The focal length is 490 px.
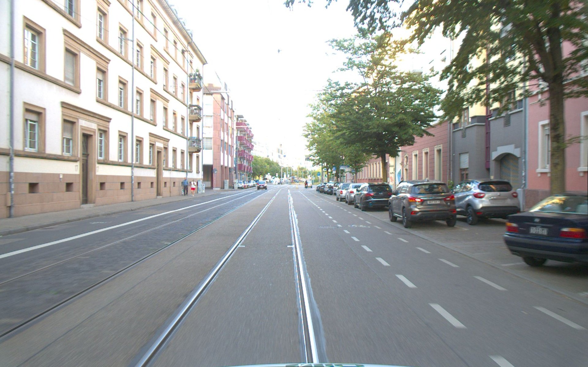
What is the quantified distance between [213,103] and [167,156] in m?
37.5

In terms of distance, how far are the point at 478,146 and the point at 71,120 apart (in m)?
21.8

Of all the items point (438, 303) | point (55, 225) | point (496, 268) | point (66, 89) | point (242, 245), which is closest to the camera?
point (438, 303)

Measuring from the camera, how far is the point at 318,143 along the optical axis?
2156 inches

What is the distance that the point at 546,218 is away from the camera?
8418mm

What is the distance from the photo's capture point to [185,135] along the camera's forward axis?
49834 millimetres

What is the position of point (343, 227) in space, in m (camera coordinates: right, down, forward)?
(1.55, 1.56, 17.26)

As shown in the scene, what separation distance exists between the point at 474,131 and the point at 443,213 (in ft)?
45.2

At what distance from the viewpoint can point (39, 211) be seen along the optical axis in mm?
20536

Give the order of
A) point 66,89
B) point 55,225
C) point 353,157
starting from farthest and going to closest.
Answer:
point 353,157, point 66,89, point 55,225

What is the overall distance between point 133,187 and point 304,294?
28204 mm

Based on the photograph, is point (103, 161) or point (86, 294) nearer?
point (86, 294)

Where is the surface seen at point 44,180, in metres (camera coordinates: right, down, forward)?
(-10.80, 0.02, 21.01)

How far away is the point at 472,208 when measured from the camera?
662 inches

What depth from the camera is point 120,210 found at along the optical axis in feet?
81.0

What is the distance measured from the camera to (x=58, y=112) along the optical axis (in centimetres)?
2219

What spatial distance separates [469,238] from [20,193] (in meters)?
16.5

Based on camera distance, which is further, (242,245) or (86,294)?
(242,245)

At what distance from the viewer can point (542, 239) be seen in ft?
27.7

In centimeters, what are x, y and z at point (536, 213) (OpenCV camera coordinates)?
(421, 55, 877)

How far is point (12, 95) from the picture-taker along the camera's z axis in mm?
18448

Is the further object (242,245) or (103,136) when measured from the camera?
(103,136)

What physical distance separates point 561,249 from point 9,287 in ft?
28.0
